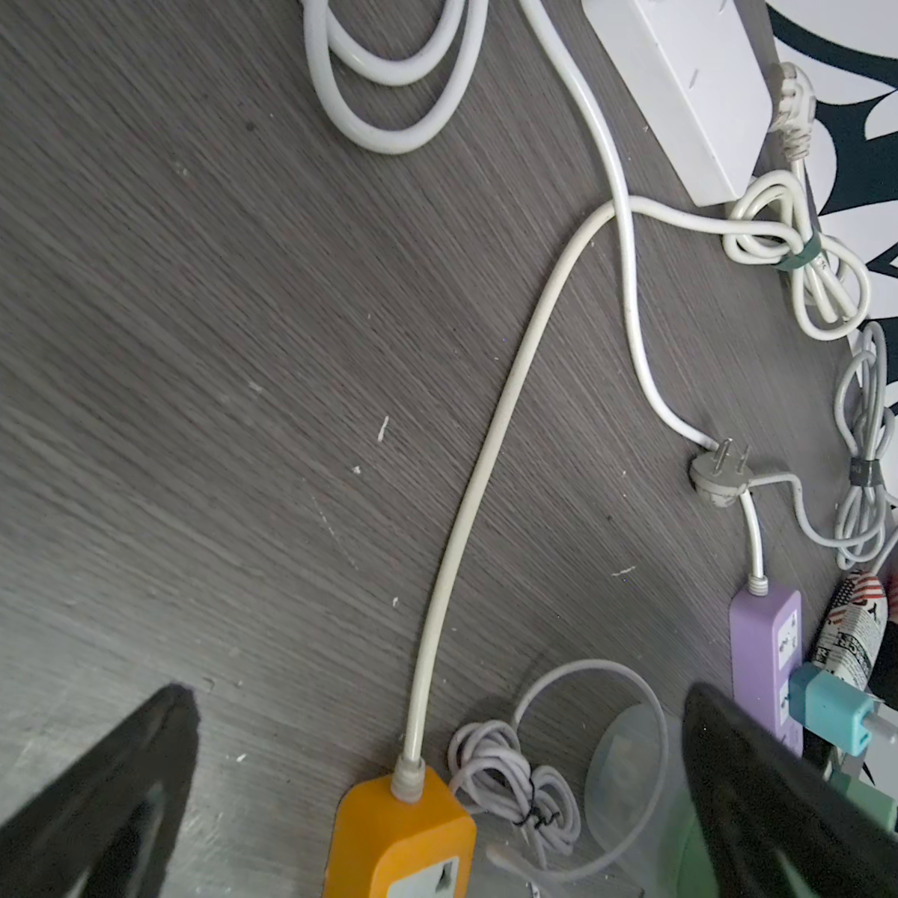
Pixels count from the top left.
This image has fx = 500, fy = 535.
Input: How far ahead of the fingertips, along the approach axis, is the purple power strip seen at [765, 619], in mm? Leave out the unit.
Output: 205
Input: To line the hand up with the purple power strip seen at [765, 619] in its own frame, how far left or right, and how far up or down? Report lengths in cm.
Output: 24.5 right, 19.0 down
